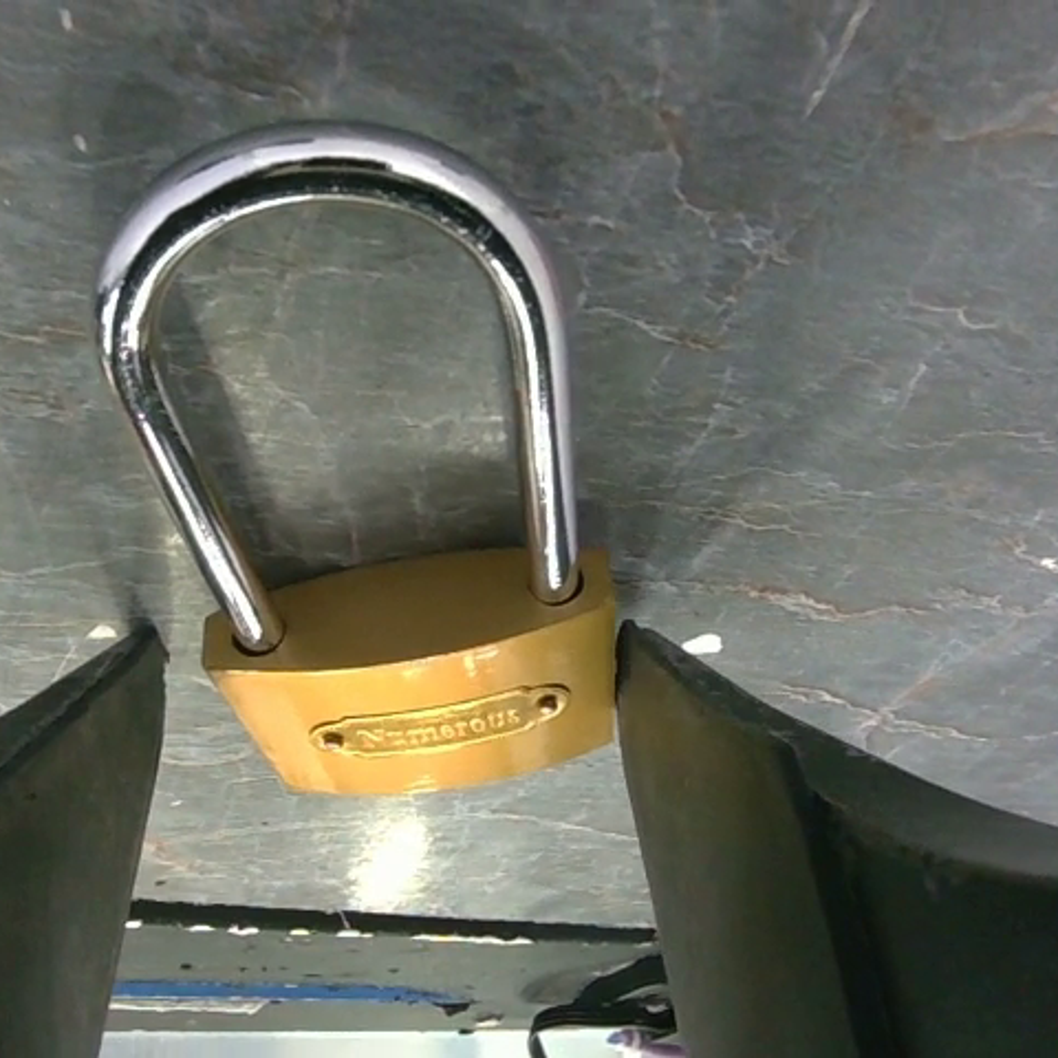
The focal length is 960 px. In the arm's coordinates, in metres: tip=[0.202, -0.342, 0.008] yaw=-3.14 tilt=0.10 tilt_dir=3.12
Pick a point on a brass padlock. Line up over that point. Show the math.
Brass padlock: pixel (415, 673)
Spot straight below the gripper: (388, 650)
Error right in the picture ≈ 0.003 m
Error up in the picture ≈ 0.016 m (measured parallel to the ground, though from here the point appears below the landing spot)
Picture right, in the arm's axes = (cos(yaw), sin(yaw)) = (cos(-3.14), sin(-3.14)) = (-1.000, -0.002)
Picture up, in the arm's axes = (-sin(yaw), cos(yaw)) = (0.002, -1.000)
Move = error right × picture right + error up × picture up = 0.003 × (-1.000, -0.002) + 0.016 × (0.002, -1.000) = (-0.003, -0.016) m
Target = tip + move = (0.202, -0.342) + (-0.003, -0.016) = (0.199, -0.358) m
Distance to move = √((-0.003)² + (-0.016)²) = 0.016 m
Already lined up (within 0.02 m)? 0.016 < 0.02, so yes
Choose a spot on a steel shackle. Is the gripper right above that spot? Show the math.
Steel shackle: pixel (272, 166)
Spot straight below the gripper: (388, 650)
Error right in the picture ≈ -0.010 m
Error up in the picture ≈ 0.084 m
Picture right, in the arm's axes = (cos(yaw), sin(yaw)) = (cos(-3.14), sin(-3.14)) = (-1.000, -0.002)
Picture up, in the arm's axes = (-sin(yaw), cos(yaw)) = (0.002, -1.000)
Move = error right × picture right + error up × picture up = -0.010 × (-1.000, -0.002) + 0.084 × (0.002, -1.000) = (0.010, -0.084) m
Target = tip + move = (0.202, -0.342) + (0.010, -0.084) = (0.212, -0.426) m
Distance to move = √(0.010² + (-0.084)²) = 0.085 m
Lined up (within 0.02 m)? 0.085 ≥ 0.02, so no
